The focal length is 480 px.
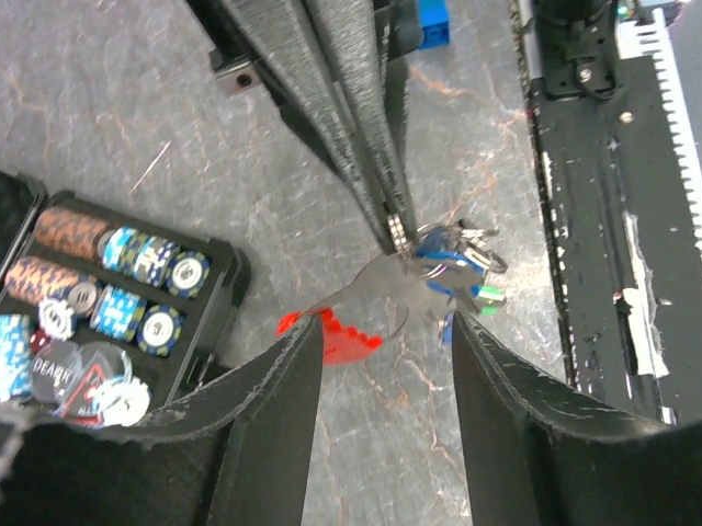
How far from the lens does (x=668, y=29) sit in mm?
418

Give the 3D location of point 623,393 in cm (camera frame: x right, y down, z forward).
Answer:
(21.5, 10.4, 35.5)

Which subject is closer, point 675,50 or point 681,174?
point 681,174

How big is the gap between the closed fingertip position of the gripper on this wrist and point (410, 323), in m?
0.268

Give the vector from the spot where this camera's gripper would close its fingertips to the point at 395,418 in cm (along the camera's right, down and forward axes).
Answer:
(2.7, 11.1, 24.7)

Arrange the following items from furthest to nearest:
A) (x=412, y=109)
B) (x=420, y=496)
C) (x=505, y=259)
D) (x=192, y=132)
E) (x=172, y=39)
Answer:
(x=172, y=39), (x=192, y=132), (x=412, y=109), (x=505, y=259), (x=420, y=496)

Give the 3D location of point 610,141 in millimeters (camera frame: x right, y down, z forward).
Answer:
(232, -109, 405)

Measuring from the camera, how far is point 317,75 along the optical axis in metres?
0.127

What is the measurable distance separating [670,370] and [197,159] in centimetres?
47.9

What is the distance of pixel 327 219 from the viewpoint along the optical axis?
0.455 meters

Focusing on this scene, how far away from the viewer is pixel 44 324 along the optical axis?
0.426 metres

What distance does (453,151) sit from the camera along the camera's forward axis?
1.450 ft

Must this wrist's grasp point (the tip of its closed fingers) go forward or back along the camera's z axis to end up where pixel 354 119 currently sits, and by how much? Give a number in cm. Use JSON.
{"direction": "back", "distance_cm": 1.9}

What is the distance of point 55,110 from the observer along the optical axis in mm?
573

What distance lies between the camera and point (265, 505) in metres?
0.081

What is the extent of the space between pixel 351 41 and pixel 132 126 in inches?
19.19

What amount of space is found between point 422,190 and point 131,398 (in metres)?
0.304

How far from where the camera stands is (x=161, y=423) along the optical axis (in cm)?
7.2

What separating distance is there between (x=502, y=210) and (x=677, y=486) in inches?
15.89

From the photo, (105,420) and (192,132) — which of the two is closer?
(105,420)

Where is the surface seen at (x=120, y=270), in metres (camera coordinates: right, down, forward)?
(-0.198, 0.006, 0.427)

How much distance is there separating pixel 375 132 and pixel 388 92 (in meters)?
0.047

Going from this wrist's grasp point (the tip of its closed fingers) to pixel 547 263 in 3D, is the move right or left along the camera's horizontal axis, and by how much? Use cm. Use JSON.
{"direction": "right", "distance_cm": 15.9}

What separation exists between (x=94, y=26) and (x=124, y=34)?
0.151ft

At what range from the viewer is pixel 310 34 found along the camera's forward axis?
127 mm

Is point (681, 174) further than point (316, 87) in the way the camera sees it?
Yes

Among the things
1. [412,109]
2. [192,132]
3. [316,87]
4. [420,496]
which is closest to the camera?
[316,87]
